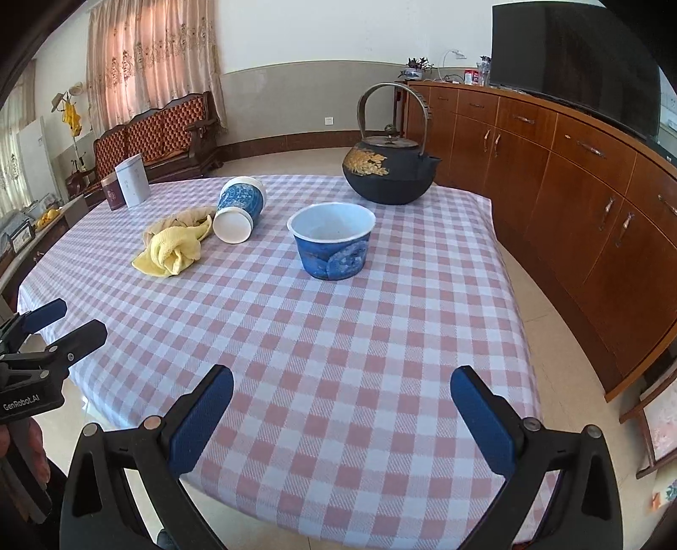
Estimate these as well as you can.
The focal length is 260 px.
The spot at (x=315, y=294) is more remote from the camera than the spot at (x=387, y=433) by 4 inches.
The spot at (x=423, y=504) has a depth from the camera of 4 inches.
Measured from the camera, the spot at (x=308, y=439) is 6 inches away.
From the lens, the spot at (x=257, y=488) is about 5 inches away.
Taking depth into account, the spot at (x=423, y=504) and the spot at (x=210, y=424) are 5 inches apart.
